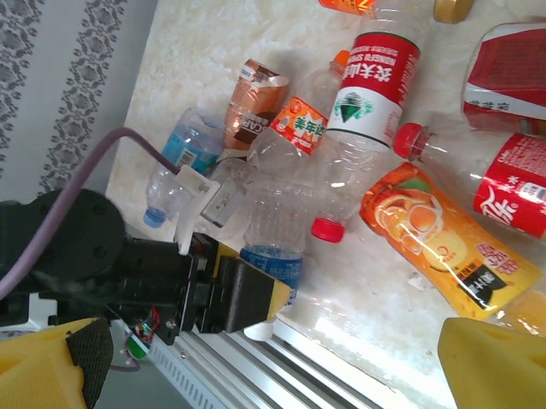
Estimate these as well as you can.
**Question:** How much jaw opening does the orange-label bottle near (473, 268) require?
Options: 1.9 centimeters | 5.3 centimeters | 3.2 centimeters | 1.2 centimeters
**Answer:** 5.3 centimeters

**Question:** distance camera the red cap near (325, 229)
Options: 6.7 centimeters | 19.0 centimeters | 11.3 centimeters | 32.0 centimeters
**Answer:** 32.0 centimeters

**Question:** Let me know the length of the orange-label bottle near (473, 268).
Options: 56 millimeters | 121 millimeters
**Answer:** 121 millimeters

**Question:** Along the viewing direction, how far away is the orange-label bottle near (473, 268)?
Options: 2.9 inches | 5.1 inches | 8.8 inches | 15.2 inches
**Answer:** 8.8 inches

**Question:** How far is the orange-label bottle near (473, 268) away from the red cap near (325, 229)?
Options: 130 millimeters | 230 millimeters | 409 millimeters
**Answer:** 130 millimeters

